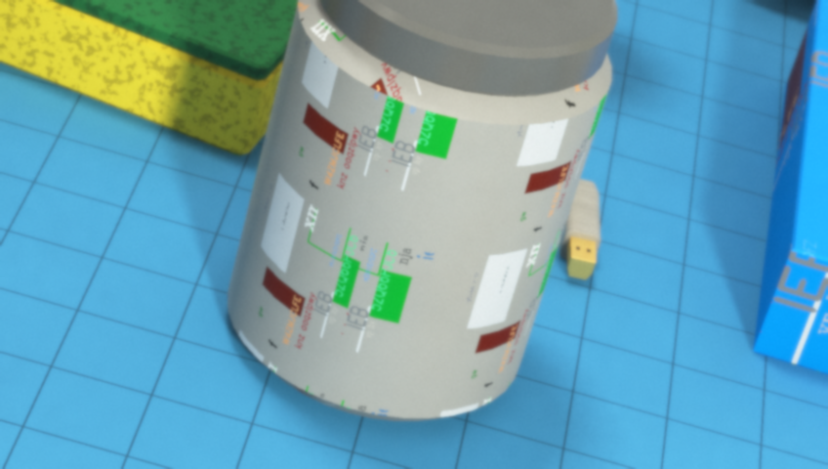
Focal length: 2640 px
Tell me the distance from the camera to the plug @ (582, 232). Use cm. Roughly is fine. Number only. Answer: 82
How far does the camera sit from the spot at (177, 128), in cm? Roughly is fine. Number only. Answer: 83
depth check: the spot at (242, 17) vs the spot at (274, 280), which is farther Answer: spot at (242, 17)
